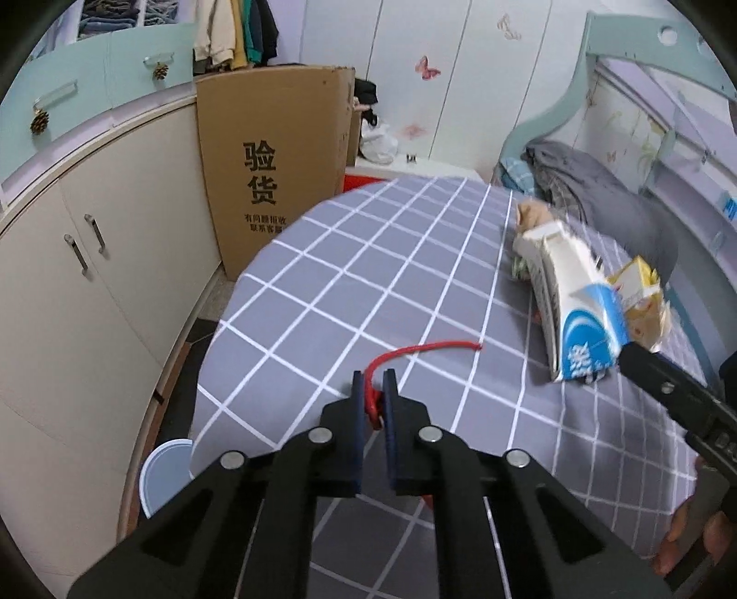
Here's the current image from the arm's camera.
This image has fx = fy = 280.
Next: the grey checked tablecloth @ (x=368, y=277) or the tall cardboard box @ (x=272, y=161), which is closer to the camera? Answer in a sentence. Of the grey checked tablecloth @ (x=368, y=277) and the tall cardboard box @ (x=272, y=161), the camera is closer to the grey checked tablecloth.
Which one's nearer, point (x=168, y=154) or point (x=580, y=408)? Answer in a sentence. Between point (x=168, y=154) and point (x=580, y=408), the lens is nearest to point (x=580, y=408).
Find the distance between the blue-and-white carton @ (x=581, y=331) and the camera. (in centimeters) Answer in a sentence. The depth at the blue-and-white carton @ (x=581, y=331) is 14.4cm.
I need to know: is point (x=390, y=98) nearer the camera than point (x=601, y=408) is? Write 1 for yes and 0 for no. 0
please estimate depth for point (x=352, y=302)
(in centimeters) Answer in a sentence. Point (x=352, y=302) is at a depth of 17.1cm.
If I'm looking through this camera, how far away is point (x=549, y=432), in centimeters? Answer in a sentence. Judging by eye, point (x=549, y=432) is 12.6cm from the camera.
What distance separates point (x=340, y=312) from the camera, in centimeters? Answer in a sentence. Point (x=340, y=312) sits 16.4cm from the camera.
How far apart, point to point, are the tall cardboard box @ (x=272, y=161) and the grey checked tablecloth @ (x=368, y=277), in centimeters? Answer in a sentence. In the real scene, the tall cardboard box @ (x=272, y=161) and the grey checked tablecloth @ (x=368, y=277) are separated by 73.6cm, point to point.
